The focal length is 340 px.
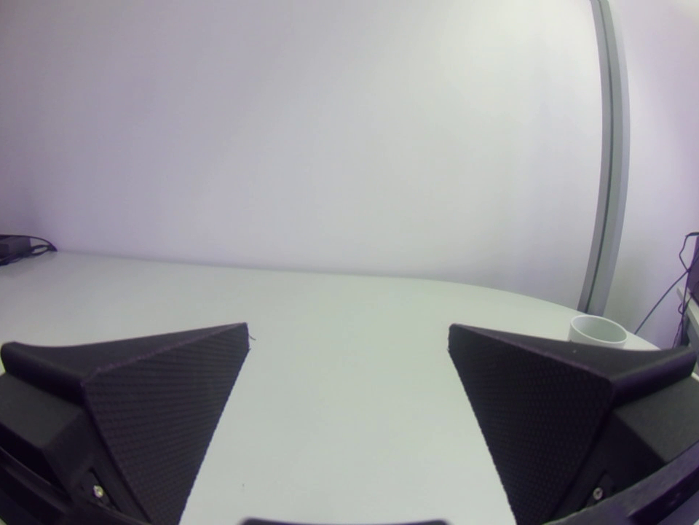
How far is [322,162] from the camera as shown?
753 millimetres

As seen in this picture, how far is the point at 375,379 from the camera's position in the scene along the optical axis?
1.306ft

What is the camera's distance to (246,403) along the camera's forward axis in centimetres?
33.3

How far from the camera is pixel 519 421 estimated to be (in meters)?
0.067

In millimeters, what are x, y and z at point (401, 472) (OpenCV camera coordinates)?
(46, 188, 254)

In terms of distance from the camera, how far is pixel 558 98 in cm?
69.0

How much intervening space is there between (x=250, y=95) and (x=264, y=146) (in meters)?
0.134

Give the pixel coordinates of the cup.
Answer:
[596, 330]

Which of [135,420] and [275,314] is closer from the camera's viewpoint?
[135,420]

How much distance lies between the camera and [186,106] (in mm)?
710

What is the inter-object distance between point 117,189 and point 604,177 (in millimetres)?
1223

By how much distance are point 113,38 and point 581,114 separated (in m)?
1.393

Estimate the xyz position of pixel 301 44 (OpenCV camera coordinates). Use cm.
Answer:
(-11.8, -52.2, 67.2)

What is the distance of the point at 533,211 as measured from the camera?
77.6 centimetres

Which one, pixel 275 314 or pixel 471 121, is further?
pixel 471 121

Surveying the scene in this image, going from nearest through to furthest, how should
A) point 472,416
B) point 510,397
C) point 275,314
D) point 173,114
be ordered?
point 510,397
point 472,416
point 275,314
point 173,114

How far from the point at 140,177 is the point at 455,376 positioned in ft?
2.869

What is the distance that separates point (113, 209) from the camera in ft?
2.563
